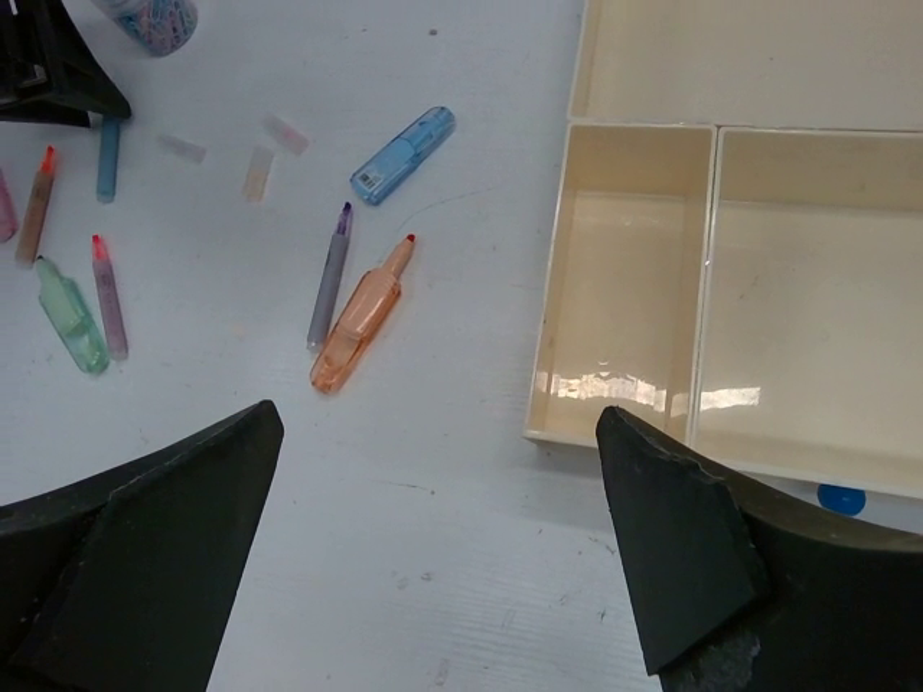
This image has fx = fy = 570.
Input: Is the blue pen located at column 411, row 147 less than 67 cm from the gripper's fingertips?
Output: Yes.
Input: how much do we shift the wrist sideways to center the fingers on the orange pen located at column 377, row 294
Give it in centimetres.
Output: Left by 4.9 cm.
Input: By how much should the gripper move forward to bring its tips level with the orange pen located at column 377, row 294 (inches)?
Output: About 6.9 in.
